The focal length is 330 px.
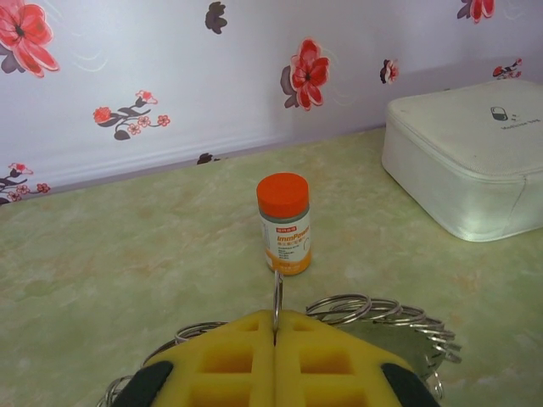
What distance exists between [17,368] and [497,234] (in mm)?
528

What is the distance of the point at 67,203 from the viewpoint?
0.531m

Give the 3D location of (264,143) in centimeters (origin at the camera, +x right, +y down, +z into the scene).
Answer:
(-1.4, -11.2, 63.0)

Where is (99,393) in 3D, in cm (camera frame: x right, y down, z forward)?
(-15.3, 16.9, 29.3)

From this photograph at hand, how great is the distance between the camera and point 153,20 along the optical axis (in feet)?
1.556

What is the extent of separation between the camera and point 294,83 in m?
0.577

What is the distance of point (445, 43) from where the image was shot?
1.960 feet

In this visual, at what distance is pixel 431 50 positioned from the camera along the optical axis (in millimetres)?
599

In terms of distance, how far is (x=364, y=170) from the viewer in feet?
1.740

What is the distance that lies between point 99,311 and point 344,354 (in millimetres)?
367

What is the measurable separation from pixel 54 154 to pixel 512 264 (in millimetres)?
671

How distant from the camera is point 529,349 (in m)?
0.291

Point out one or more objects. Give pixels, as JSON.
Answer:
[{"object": "keyring", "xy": [377, 308]}]

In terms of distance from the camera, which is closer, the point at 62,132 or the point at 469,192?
the point at 469,192

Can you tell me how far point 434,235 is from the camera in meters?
0.408

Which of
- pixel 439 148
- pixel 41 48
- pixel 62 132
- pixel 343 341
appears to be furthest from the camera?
pixel 62 132

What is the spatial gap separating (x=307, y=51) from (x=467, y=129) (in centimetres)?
27.8

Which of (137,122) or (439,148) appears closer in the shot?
(439,148)
